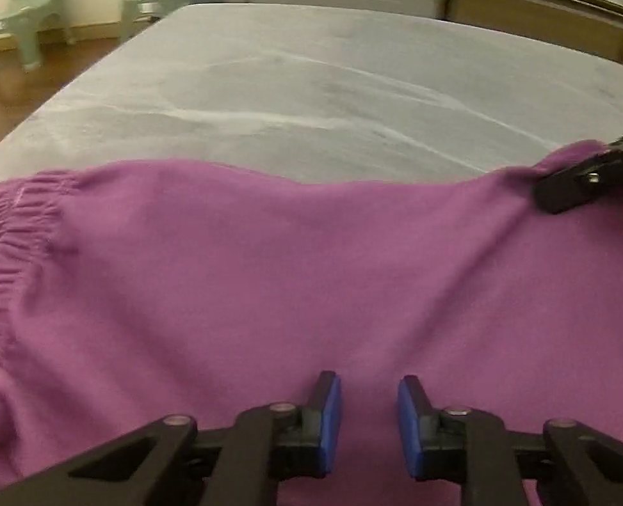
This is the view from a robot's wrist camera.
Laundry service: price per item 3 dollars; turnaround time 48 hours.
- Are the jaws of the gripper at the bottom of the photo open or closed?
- The jaws are open, with a gap between them.
- Would you say the surface at (116, 129) or the surface at (560, 104) is farther from the camera?
- The surface at (560, 104).
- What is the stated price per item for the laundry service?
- 3 dollars
- Which one is farther, camera-wise: the surface at (176, 48) or the grey table at (363, 90)?
- The surface at (176, 48).
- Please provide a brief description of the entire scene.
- A purple piece of fabric with a gathered section at the left is spread over a grey, marble-patterned table. A gripper with blue-tipped jaws is in the foreground, and another dark device touches the fabric at the right. Pale green furniture legs and a brown floor are visible in the background.
- Give the depth of the surface at (11, 108) relative to the camera. (in cm)
- 149.4 centimetres.
- Quick one: the surface at (483, 82) or the surface at (1, 128), which is farther out from the camera?
- The surface at (1, 128).
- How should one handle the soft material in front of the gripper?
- It should be grasped gently by an edge and lifted slowly to avoid stretching or bunching it.
